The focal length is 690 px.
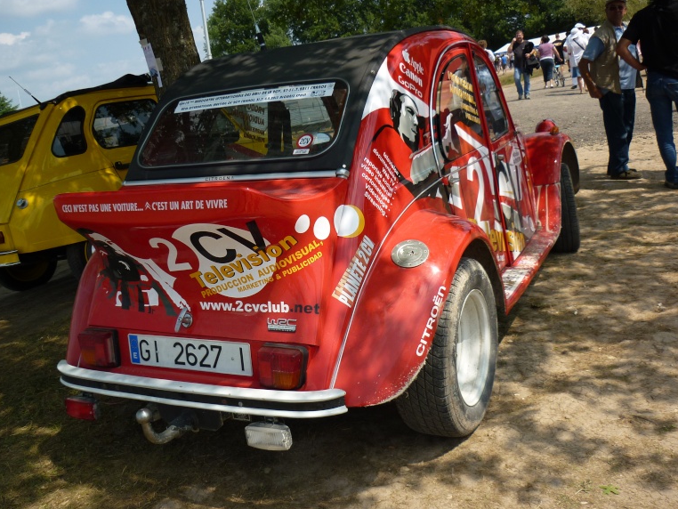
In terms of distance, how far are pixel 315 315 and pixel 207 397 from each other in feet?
1.92

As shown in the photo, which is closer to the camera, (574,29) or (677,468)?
(677,468)

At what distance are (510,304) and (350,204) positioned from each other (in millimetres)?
1364

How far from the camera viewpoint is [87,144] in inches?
305

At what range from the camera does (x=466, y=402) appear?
3.39 m

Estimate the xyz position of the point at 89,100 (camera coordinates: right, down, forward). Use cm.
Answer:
(-287, -178, 790)

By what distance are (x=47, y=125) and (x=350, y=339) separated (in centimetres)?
584

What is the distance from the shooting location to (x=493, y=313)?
3621 millimetres

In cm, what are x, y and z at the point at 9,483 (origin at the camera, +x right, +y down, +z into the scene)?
(-174, 121, 364)

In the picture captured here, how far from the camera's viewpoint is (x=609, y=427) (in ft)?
10.9

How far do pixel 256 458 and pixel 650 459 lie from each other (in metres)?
1.87

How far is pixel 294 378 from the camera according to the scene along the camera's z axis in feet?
9.41

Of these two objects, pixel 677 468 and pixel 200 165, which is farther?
pixel 200 165

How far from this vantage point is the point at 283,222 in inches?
112

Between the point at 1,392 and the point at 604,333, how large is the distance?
4.17m

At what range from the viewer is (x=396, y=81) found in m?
3.72

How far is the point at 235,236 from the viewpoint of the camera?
2.86m

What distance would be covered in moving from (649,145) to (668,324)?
22.0 ft

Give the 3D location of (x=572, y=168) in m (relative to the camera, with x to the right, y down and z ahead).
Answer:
(2.22, -0.81, 6.53)

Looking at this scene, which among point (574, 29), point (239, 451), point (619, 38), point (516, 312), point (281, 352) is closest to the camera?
point (281, 352)

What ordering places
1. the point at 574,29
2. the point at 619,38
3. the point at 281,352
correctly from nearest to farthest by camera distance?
1. the point at 281,352
2. the point at 619,38
3. the point at 574,29

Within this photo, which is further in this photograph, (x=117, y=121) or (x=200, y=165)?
(x=117, y=121)

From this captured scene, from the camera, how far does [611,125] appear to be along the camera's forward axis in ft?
26.5
